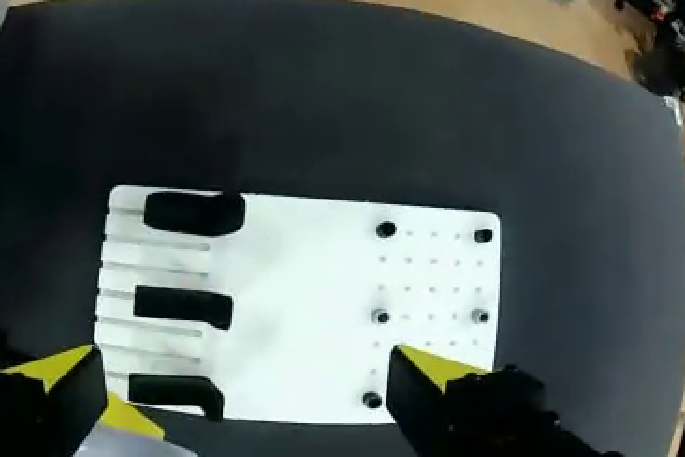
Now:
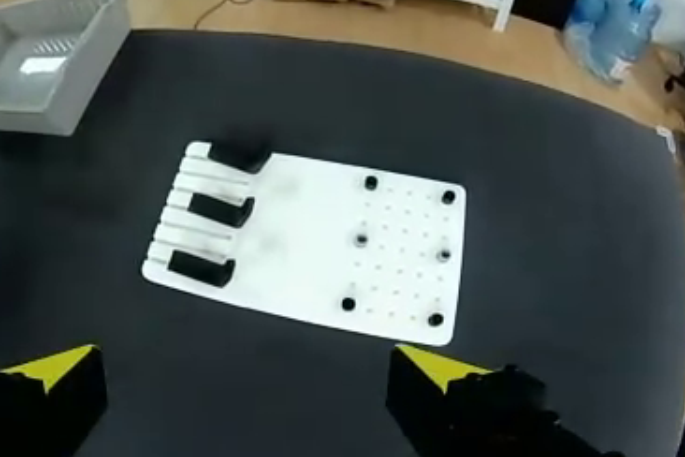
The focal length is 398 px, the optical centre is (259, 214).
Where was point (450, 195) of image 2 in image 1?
[485, 233]
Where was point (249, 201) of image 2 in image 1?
[225, 298]
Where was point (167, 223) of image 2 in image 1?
[107, 320]
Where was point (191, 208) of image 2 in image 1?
[140, 308]
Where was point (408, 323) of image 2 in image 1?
hidden
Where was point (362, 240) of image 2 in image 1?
[382, 315]
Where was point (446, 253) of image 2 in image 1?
[483, 313]
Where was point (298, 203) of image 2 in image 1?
[289, 269]
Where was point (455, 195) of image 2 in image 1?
[491, 232]
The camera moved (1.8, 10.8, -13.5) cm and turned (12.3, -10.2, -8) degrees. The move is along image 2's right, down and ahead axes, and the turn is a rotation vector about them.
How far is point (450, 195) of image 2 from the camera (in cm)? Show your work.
Match in image 1: (485, 233)
Lens distortion: too large to triangulate
Depth by eye: about 35.0 cm
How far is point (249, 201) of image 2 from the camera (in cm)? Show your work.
Match in image 1: (225, 298)
Lens distortion: small
Corrected for the turn = (225, 298) rotated by (-12.3, 10.2, 8) degrees = (278, 392)
Disparity in y = 392 - 201 = 191 px
Pixels from centre = 392 - 214 = 178 px
Depth = (focal length * move down - pixels from centre * move ahead) / disparity = (398 * 10.8 - 178 * (-13.5)) / 191 = (4298.4 - (-2403)) / 191 = 6701.4 / 191 = 35.1 cm
